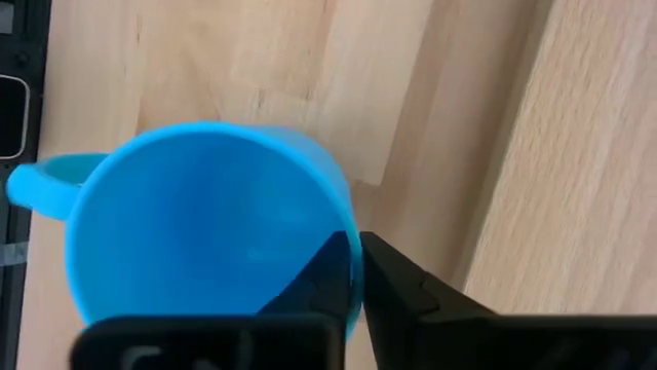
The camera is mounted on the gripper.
how far sideways is the handle seen at (44, 183) from the tool tip
Give it in cm.
10 left

On the wrist camera, does the arm need to shift up or down to be pointed dead at the handle seen at (44, 183)?
up

